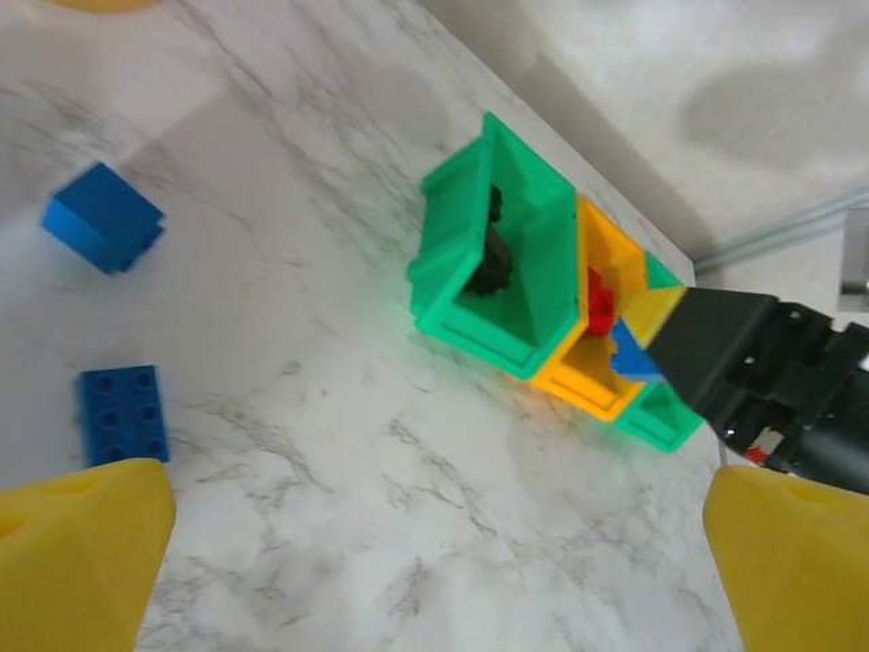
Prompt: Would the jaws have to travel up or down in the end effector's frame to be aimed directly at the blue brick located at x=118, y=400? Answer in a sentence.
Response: It's down in the gripper's frame.

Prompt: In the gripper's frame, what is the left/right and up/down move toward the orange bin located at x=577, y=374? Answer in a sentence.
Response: Move 118 mm to the right and 190 mm down.

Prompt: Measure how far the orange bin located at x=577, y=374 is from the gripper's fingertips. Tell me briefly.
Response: My estimate: 382 mm.

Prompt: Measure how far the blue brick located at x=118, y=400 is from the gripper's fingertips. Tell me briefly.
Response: My estimate: 204 mm.

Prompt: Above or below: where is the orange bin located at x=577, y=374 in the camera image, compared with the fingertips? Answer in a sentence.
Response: In the camera image, the orange bin located at x=577, y=374 is above the fingertips.

